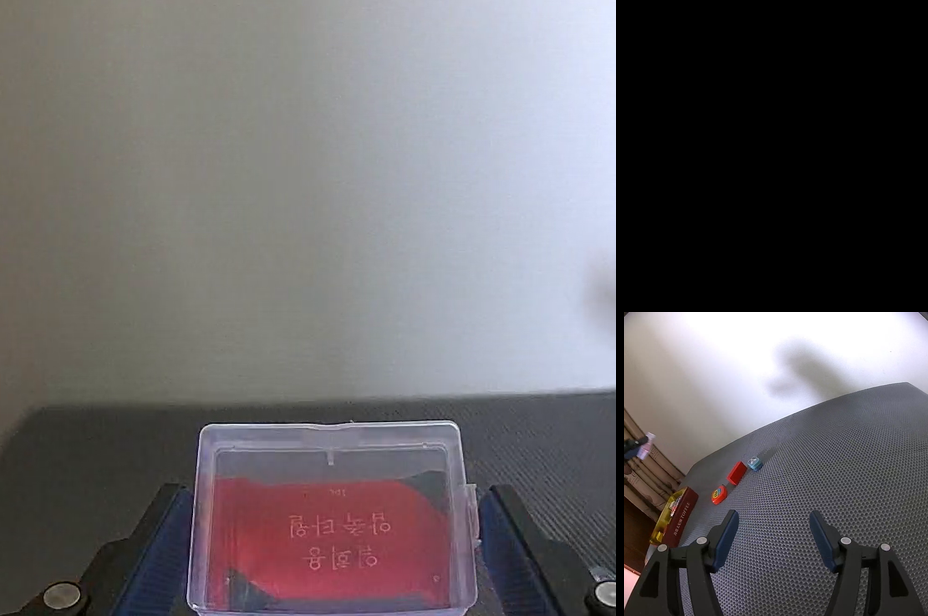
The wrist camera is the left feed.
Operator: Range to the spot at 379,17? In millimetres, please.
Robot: Around 400 millimetres.
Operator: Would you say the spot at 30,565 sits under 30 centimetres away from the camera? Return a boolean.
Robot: false
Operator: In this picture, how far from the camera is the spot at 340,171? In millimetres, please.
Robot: 470 millimetres.
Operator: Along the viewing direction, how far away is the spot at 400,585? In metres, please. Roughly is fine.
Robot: Roughly 0.11 metres from the viewpoint.
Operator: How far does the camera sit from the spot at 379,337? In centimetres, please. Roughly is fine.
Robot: Approximately 55 centimetres.
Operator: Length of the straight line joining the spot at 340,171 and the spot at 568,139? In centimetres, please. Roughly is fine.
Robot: Roughly 23 centimetres.
